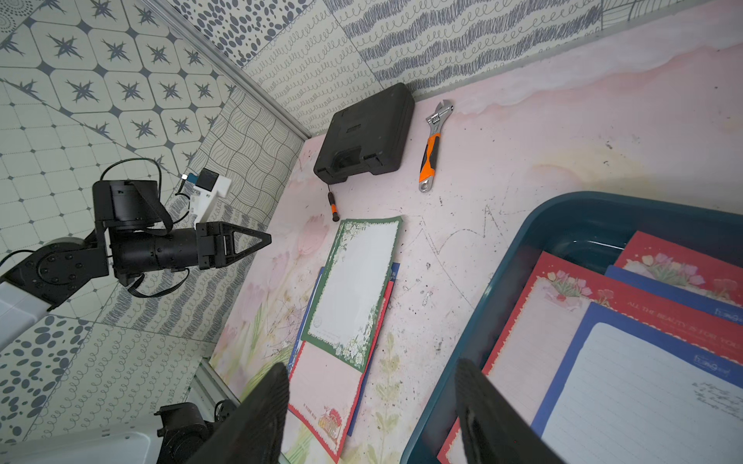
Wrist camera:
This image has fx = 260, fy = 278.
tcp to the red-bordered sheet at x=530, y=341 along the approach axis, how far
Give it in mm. Roughly 142 mm ahead of the tips.
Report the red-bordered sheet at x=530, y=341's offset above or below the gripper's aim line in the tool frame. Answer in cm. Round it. Move 14 cm down.
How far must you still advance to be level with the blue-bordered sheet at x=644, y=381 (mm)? Looks like 85 mm.
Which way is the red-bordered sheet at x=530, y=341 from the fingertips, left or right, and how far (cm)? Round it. Estimate: 18 cm right.
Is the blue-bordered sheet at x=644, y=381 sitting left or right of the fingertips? Right for the blue-bordered sheet at x=644, y=381.
